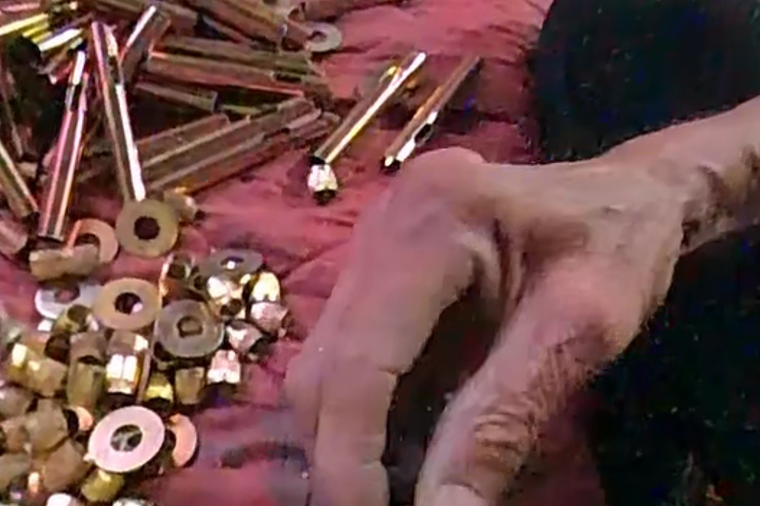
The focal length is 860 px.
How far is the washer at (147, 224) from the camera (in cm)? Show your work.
Opposite edges: (115, 227), (180, 227)
Real size ≈ 2.7 cm
Size in pixels = 180 − 115 = 65 px
Depth = focal length × real size / size in pixels = 860 × 2.7 / 65 = 35.7 cm
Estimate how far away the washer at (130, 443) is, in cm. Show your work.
Opposite edges: (88, 439), (165, 439)
Real size ≈ 2.6 cm
Size in pixels = 165 − 88 = 77 px
Depth = focal length × real size / size in pixels = 860 × 2.6 / 77 = 29.0 cm
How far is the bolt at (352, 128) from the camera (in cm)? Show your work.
Opposite edges: (418, 51), (317, 200)
Real size ≈ 8.2 cm
Size in pixels = √((418 − 317)² + (200 − 51)²) = 180 px
Depth = focal length × real size / size in pixels = 860 × 8.2 / 180 = 39.2 cm
